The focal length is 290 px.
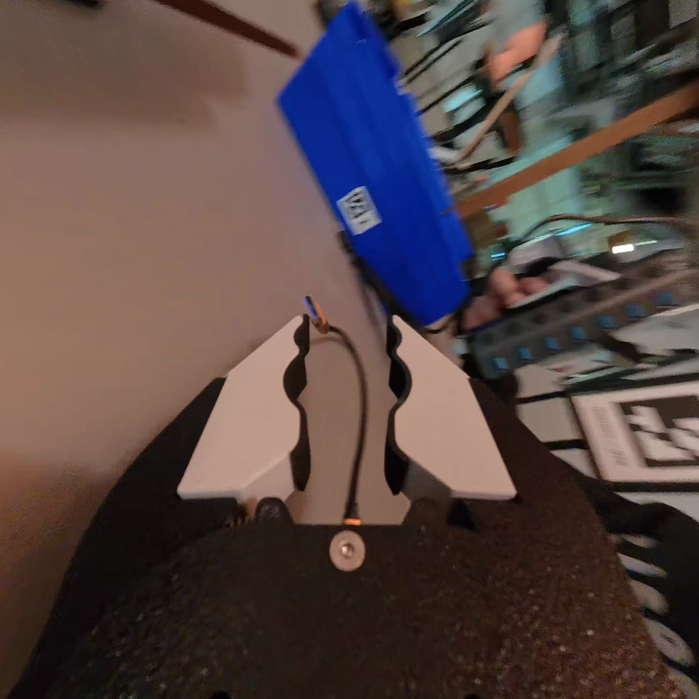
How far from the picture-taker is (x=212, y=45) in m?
0.234

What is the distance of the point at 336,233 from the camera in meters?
0.325

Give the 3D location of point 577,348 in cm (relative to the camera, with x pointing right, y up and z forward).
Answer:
(19.1, 0.1, 24.5)

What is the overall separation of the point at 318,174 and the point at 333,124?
0.048 m

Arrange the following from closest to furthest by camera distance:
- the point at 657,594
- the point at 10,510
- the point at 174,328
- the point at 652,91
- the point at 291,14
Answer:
the point at 10,510 → the point at 174,328 → the point at 657,594 → the point at 291,14 → the point at 652,91

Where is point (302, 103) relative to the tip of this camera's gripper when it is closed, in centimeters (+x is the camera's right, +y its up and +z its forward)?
(-4.6, 22.7, 13.5)

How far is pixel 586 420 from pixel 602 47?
20.061 feet

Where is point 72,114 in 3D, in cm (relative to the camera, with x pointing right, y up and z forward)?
(-12.6, 10.7, 13.3)

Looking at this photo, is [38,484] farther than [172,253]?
No

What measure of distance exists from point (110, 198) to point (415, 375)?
0.525ft

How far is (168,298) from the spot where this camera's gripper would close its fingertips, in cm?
9.1

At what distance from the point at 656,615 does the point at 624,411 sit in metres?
0.512

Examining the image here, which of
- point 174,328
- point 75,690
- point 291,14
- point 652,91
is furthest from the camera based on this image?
point 652,91

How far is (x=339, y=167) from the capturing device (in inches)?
12.04

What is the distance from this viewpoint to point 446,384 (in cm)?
9.2

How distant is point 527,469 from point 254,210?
0.757ft

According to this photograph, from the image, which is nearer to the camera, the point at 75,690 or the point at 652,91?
the point at 75,690

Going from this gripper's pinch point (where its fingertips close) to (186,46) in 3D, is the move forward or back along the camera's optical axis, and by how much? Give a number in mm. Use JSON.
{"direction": "forward", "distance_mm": 56}

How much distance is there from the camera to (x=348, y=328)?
28.7cm

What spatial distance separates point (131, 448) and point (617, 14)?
21.258 ft

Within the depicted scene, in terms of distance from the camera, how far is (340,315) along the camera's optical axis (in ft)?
0.922

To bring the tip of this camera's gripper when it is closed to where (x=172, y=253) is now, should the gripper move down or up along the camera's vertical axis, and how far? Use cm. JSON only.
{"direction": "up", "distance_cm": 3.6}

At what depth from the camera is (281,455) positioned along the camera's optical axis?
0.070 meters

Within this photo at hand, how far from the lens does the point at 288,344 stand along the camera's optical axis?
11.1cm

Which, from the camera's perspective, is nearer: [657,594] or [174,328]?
[174,328]

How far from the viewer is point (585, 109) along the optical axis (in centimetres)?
454.4

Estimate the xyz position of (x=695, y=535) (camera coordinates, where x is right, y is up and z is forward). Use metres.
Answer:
(0.408, -0.220, 0.346)
